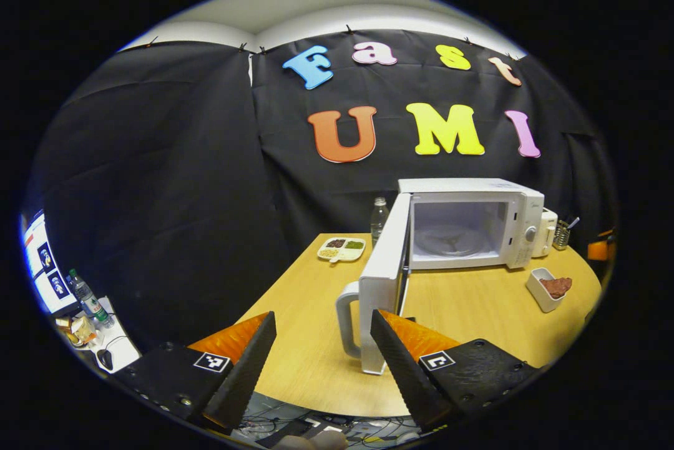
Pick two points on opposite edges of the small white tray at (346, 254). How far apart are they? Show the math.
Actual span: about 15.7 cm
Edges: (318, 249), (364, 249)
Span in pixels = 364 - 318 = 46 px
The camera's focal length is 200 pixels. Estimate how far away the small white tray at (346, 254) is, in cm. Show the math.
Depth = focal length * actual span / span in pixels = 200 * 15.7 / 46 = 68.3 cm
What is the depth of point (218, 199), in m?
0.691
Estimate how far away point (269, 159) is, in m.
0.854
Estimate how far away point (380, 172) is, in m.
0.806
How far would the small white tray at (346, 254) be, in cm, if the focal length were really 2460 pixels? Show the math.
Depth = focal length * actual span / span in pixels = 2460 * 15.7 / 46 = 839.6 cm
